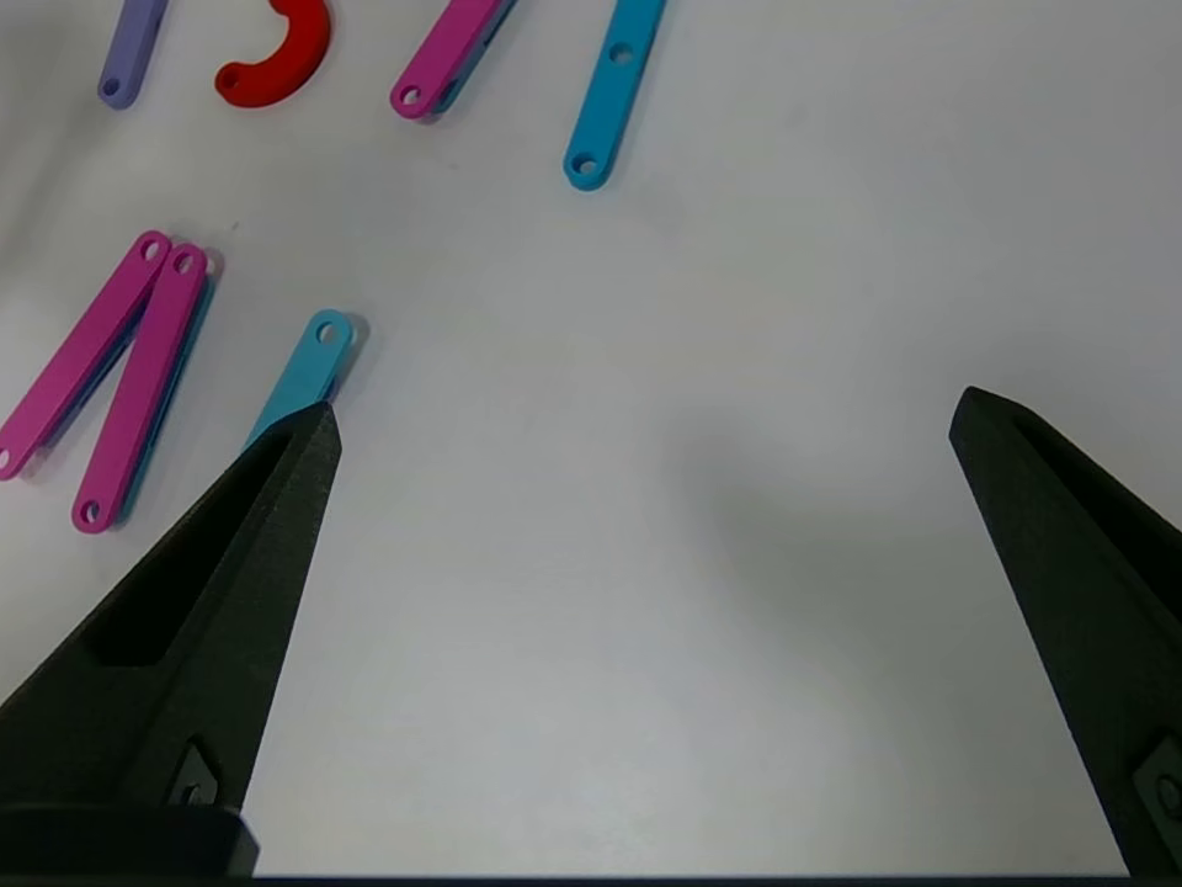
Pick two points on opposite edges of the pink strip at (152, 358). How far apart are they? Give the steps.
Actual span ≈ 12.9 cm
Edge pixels: (89, 532), (194, 245)
Apparent span = √((194 - 89)² + (532 - 245)²) = 306 px
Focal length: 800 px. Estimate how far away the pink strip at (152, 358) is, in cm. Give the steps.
Distance = focal length × actual span / apparent span = 800 × 12.9 / 306 = 33.7 cm
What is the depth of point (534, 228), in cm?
32.2
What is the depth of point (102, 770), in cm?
6.9
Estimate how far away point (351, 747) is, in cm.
29.2
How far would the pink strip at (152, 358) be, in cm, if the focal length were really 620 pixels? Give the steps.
Distance = focal length × actual span / apparent span = 620 × 12.9 / 306 = 26.1 cm
